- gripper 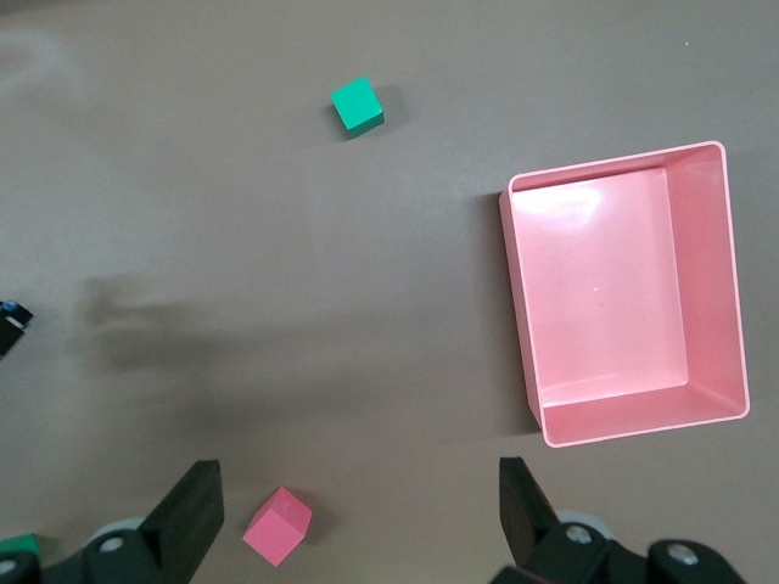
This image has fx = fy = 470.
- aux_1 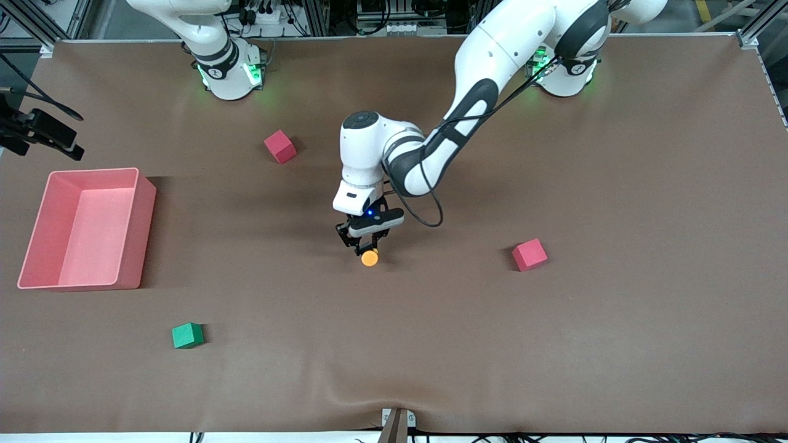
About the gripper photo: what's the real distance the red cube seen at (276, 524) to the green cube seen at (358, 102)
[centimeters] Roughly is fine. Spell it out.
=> fifty-five centimetres
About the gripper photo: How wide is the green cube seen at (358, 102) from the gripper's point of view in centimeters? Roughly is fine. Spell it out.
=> five centimetres
